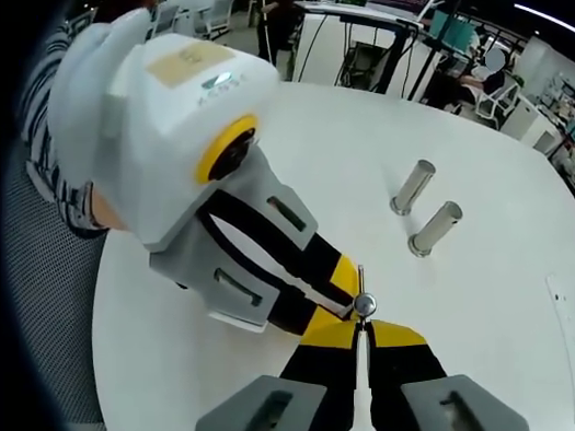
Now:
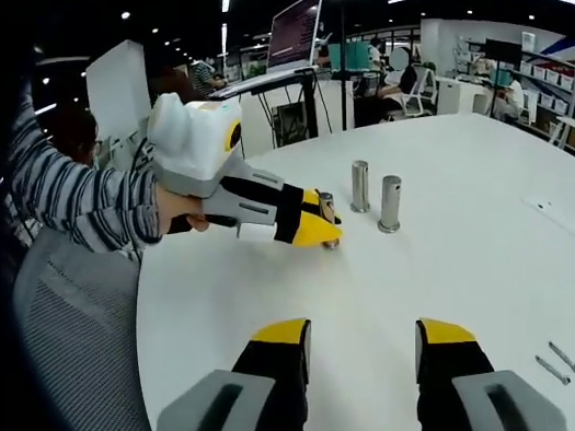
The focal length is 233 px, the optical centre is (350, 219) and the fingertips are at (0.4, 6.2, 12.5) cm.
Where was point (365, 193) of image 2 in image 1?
[414, 197]
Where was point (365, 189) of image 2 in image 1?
[416, 194]
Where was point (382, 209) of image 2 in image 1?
[424, 228]
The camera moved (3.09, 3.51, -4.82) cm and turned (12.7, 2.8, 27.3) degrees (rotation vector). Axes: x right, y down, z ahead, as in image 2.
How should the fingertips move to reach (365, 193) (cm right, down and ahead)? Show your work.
Match in image 1: (414, 197)
Lens distortion: small
Without the rotation = (414, 197) rotated by (-12.7, -2.8, -27.3) degrees = (397, 223)
Disparity in x = 397 - 365 = 32 px
Pixels from centre = 397 - 350 = 47 px
Depth = (focal length * move right - pixels from centre * move ahead) / disparity = (233 * 3.09 - 47 * (-4.82)) / 32 = (719.97 - (-226.54)) / 32 = 946.51 / 32 = 29.6 cm
Right of the camera = (x - centre x) * depth / focal length = (365 - 350) * 29.6 / 233 = 1.9 cm
Down from the camera = (y - centre y) * depth / focal length = (193 - 219) * 29.6 / 233 = -3.3 cm
From the fingertips = (right, down, depth) - fingertips = (1.9, -3.3, 29.6) - (0.4, 6.2, 12.5) = (1.5, -9.5, 17.1) cm
Between the fingers? no
